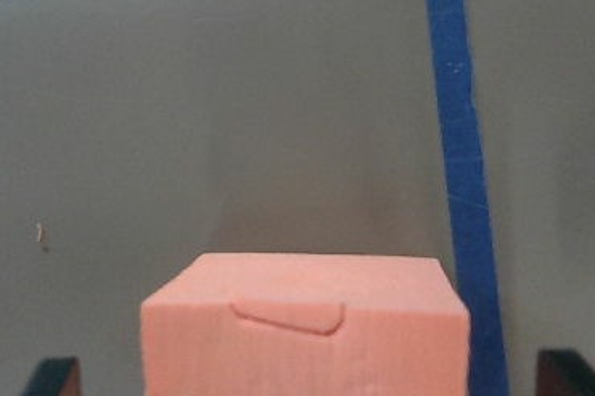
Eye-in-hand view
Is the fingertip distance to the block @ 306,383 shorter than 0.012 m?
No.

